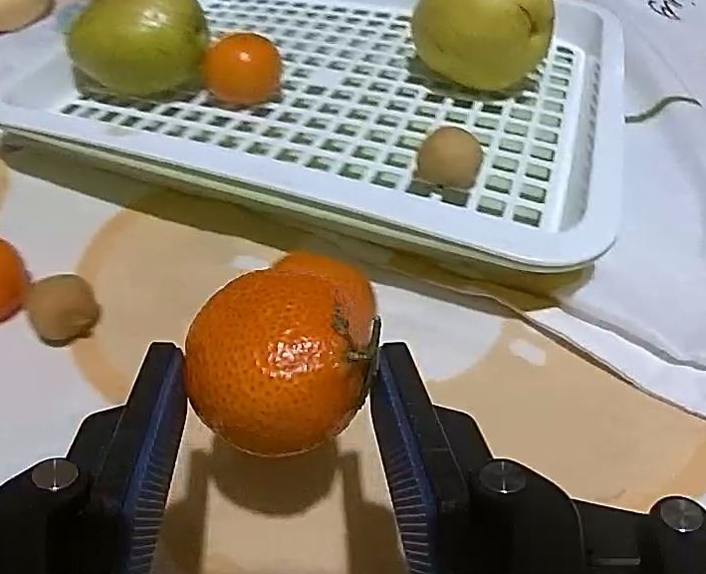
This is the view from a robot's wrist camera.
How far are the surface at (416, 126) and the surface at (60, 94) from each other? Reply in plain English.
In the real scene, the surface at (416, 126) and the surface at (60, 94) are separated by 21 cm, point to point.
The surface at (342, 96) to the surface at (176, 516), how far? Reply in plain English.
From the surface at (342, 96) to the surface at (176, 516) it is 23 cm.
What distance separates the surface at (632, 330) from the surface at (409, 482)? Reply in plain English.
The segment joining the surface at (632, 330) and the surface at (409, 482) has a length of 16 cm.
